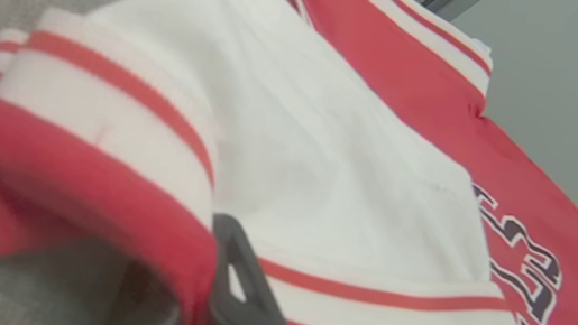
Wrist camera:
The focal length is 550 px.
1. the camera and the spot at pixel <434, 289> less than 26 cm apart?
yes
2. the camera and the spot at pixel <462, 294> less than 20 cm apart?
yes
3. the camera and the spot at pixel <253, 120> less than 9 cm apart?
no
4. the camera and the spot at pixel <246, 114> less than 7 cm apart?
no
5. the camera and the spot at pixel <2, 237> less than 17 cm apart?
yes
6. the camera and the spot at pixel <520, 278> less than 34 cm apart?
yes
